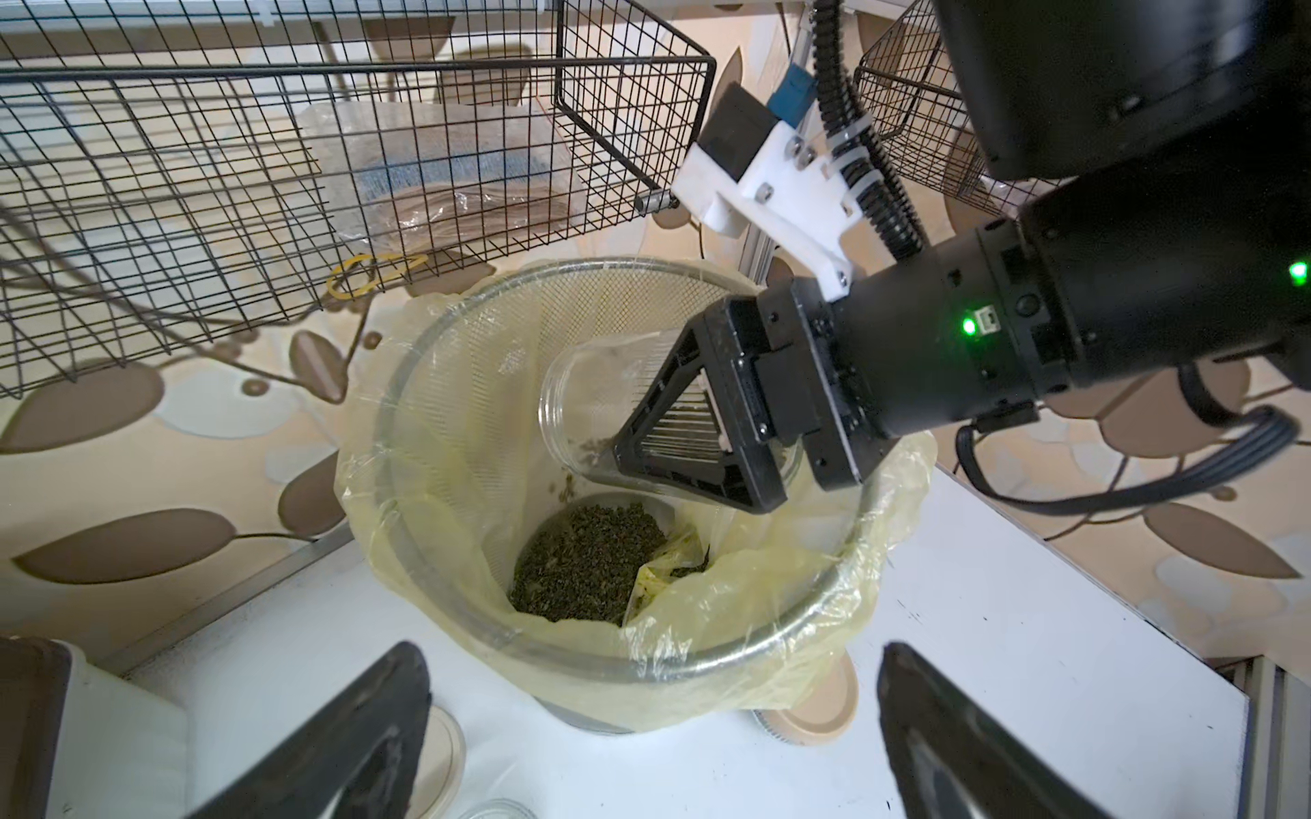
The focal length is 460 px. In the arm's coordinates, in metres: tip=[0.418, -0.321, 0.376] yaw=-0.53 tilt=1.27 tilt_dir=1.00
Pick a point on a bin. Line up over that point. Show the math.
Bin: pixel (387, 438)
Spot straight below the gripper: below the picture
Error right in the picture: about -0.120 m
Error up in the picture: about 0.114 m
Picture right, in the arm's axes = (cos(yaw), sin(yaw)) = (cos(-0.53), sin(-0.53)) = (0.863, -0.506)
Picture up, in the arm's axes = (-sin(yaw), cos(yaw)) = (0.506, 0.863)
Move = error right * picture right + error up * picture up = -0.120 * (0.863, -0.506) + 0.114 * (0.506, 0.863) = (-0.046, 0.159) m
New position = tip + move = (0.418, -0.321) + (-0.046, 0.159) = (0.372, -0.162) m
Length of the move = sqrt((-0.046)^2 + 0.159^2) = 0.166 m
Lined up already (within 0.02 m)? 0.166 >= 0.02, so no
